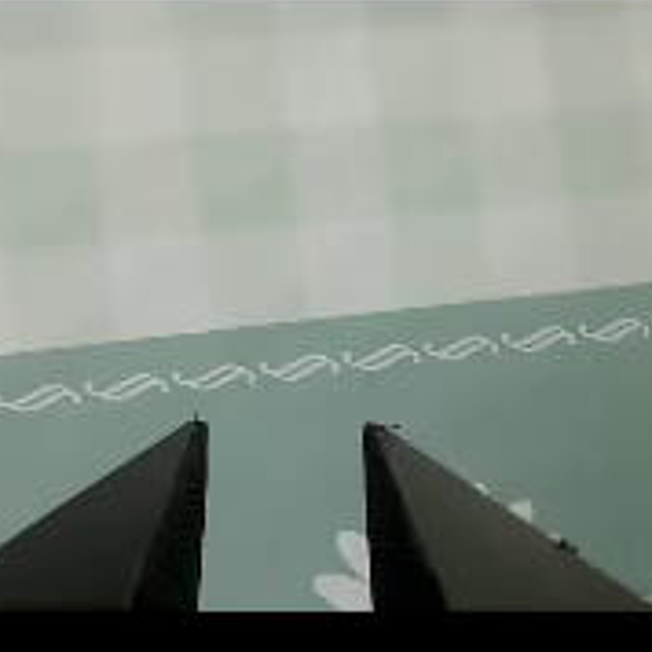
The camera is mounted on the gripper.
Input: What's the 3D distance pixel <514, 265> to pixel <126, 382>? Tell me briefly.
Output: Around 0.169 metres.
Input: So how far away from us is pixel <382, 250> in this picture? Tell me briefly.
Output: Approximately 0.366 metres.
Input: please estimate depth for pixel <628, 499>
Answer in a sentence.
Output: It's about 0.384 metres away.
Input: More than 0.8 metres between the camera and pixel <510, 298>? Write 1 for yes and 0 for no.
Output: 0
